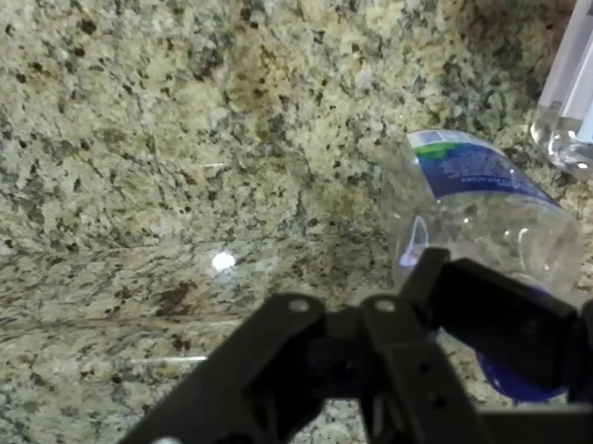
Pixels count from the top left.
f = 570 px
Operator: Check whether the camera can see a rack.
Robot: No.
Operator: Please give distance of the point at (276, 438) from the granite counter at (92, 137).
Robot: About 27.1 cm apart.
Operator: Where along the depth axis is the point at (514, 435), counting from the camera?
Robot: Its depth is about 8.7 cm.
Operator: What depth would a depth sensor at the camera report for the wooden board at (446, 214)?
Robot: The camera can't see the wooden board from here.
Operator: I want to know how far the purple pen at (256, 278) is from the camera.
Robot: I don't see a purple pen.
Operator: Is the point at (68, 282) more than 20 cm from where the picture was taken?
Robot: Yes.
